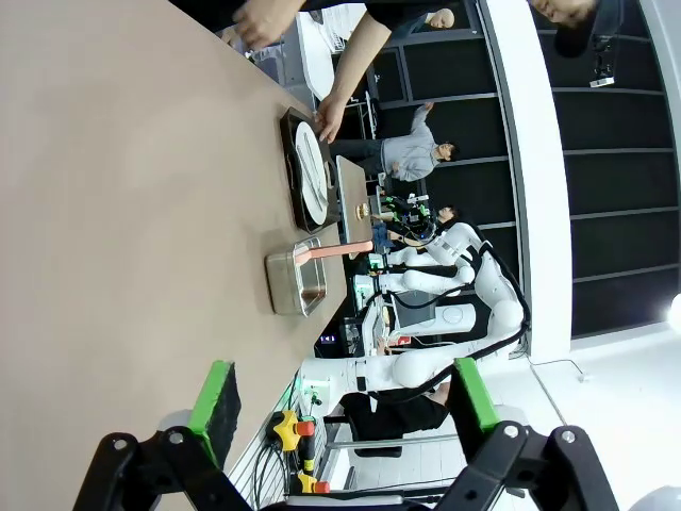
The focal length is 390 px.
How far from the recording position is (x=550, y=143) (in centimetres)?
342.9

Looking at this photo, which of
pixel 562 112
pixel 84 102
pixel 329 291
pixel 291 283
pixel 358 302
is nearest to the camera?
pixel 84 102

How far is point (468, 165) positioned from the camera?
3760 mm

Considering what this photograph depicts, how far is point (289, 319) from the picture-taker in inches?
27.71

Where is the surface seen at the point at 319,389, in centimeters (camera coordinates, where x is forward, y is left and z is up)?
(111.8, 5.9, -38.2)

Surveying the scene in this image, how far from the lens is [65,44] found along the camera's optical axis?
22.4 centimetres

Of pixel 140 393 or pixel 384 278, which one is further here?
pixel 384 278

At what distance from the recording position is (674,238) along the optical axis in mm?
3259

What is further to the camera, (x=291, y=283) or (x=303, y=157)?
(x=303, y=157)

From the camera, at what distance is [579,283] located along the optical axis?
11.835 ft

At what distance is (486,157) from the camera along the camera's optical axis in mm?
3698

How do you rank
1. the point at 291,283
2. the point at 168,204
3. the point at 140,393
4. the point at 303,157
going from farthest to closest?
the point at 303,157 > the point at 291,283 > the point at 168,204 > the point at 140,393

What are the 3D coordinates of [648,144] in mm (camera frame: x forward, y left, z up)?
(3167, -3444, 1310)

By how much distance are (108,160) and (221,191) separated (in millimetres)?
217

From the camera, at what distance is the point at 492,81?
139.05 inches

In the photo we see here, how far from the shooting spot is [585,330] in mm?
3667

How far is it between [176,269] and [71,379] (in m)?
0.176

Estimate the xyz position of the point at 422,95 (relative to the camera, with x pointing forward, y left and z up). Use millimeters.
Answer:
(3686, -866, 1724)

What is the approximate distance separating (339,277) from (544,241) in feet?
10.562

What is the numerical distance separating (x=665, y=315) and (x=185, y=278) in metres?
5.126

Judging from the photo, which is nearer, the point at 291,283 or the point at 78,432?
the point at 78,432

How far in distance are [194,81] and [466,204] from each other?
377.0 centimetres

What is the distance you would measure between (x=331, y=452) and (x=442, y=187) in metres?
3.132
